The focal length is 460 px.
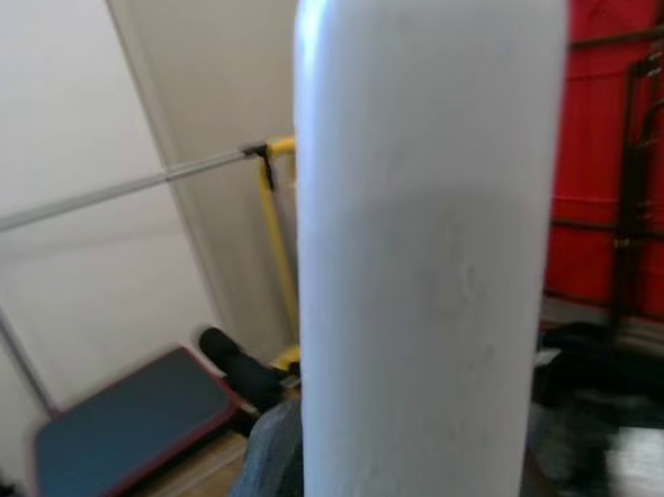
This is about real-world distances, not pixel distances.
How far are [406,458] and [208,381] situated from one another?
0.776 metres

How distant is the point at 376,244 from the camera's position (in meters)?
0.048

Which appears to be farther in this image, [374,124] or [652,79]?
[652,79]

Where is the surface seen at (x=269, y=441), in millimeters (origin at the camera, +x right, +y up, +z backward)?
(-10, -30, -70)

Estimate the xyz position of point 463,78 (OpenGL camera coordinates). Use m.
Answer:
(0.013, 0.016, -0.044)

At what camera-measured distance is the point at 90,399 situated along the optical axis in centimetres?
81.5

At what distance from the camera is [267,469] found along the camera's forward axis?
0.066 m

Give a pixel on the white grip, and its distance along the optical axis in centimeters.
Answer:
[422,262], 4.8 centimeters

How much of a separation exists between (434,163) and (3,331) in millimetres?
1154

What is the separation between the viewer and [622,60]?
84.1cm

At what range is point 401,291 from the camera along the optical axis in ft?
0.160

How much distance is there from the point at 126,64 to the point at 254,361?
28.66 inches

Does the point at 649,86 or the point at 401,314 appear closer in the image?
the point at 401,314

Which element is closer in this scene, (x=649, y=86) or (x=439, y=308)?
(x=439, y=308)

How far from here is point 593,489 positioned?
66.7 cm

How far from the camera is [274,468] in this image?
0.219 feet

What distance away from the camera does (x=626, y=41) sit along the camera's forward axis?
826mm
